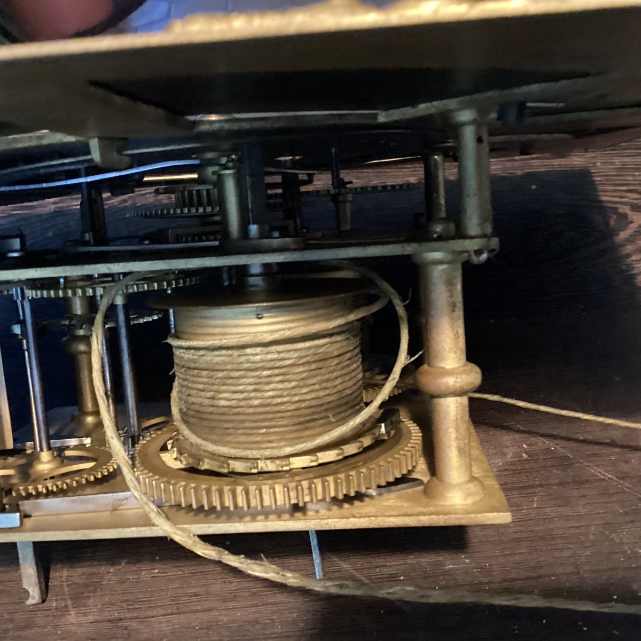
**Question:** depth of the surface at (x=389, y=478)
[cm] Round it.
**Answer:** 26

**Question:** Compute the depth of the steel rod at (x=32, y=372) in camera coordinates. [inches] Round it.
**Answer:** 12

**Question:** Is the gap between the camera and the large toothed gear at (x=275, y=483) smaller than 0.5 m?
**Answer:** Yes

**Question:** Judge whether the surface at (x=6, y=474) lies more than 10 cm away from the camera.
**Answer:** Yes

